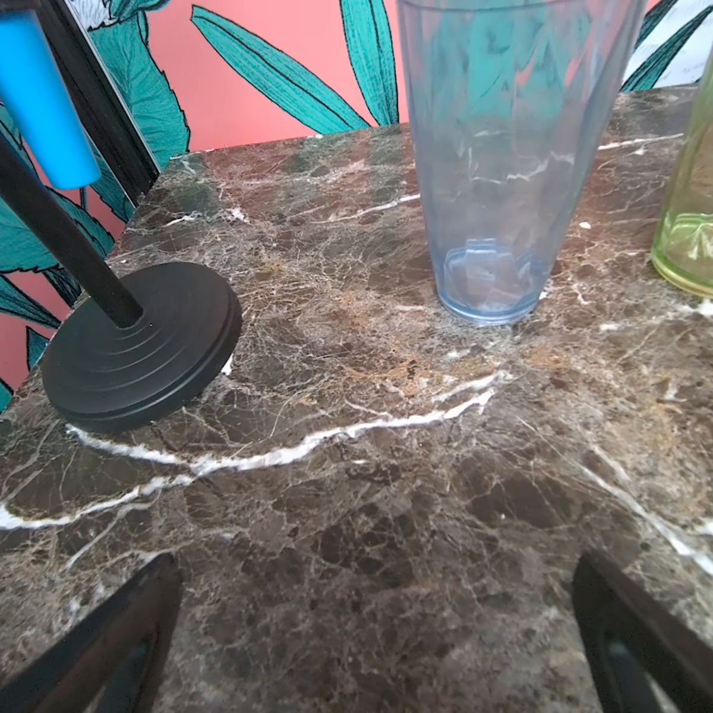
**Question:** left/right distance from the fingertips to the black stand located at <141, 347>
(in inches) Roughly is fine.
**Answer:** Left 5 inches.

**Question:** How far forward along the gripper's axis does the black stand located at <141, 347> sit relative to the gripper's fingertips? (in inches) Roughly is fine.
**Answer:** 5 inches.

**Question:** what's the forward distance to the veined brown marble from the fingertips along the gripper's pointing direction
(in inches) Roughly is fine.
**Answer:** 3 inches.

